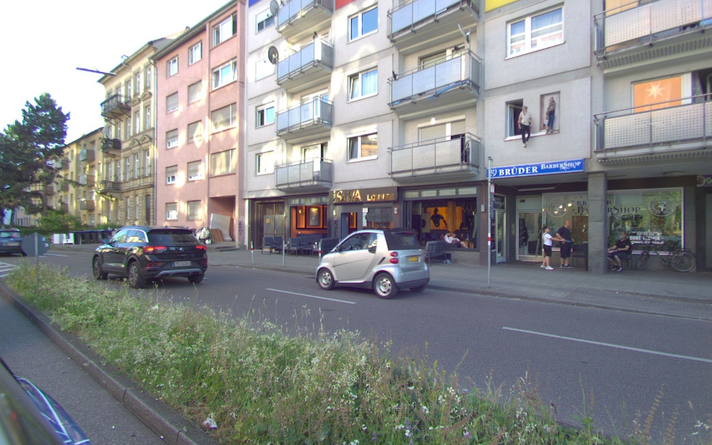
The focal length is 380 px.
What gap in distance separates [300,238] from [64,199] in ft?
159

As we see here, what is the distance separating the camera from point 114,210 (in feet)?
127

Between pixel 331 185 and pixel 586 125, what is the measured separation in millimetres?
10870

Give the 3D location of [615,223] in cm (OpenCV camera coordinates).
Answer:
(930, 4, 1367)

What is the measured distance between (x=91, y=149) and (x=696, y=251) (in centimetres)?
5373

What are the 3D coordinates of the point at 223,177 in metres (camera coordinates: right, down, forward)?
(-8.69, -2.89, 24.82)

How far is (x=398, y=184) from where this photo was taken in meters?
16.2

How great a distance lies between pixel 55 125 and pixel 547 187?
4740cm

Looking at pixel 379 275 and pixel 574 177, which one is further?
pixel 574 177

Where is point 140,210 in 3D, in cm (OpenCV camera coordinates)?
(-1921, -108, 3370)

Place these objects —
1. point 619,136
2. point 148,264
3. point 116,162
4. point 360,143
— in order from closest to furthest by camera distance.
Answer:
1. point 148,264
2. point 619,136
3. point 360,143
4. point 116,162

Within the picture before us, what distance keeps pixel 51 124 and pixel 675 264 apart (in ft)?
169

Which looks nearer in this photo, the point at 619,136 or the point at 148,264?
the point at 148,264

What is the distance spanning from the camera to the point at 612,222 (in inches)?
535

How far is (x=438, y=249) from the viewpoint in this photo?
8.59 metres

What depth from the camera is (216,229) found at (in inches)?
1033

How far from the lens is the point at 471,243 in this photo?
17746 millimetres

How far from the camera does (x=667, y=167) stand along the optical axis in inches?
441

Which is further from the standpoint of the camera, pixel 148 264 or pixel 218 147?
pixel 218 147

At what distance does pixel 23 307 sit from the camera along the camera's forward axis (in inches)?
250

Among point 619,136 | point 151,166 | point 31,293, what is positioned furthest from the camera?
point 151,166

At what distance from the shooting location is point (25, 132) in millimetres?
38339

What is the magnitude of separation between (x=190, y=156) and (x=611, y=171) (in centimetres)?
2650
